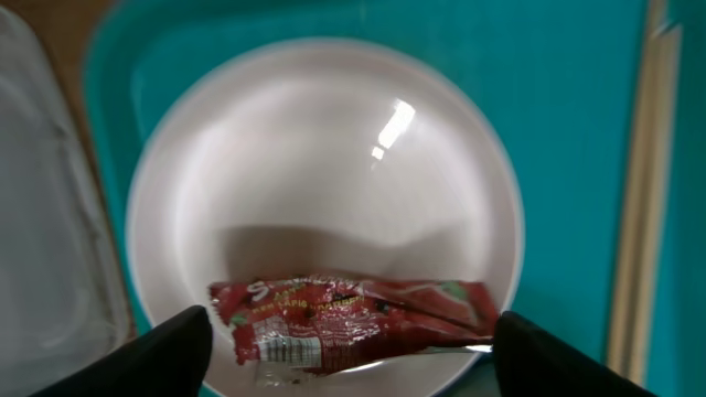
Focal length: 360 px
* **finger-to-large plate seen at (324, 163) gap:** 101 millimetres.
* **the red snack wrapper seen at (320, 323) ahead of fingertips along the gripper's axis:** 59 millimetres.
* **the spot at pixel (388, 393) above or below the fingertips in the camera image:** Below.
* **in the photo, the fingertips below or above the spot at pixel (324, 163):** Below.
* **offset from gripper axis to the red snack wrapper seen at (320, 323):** 15 millimetres left and 58 millimetres down.
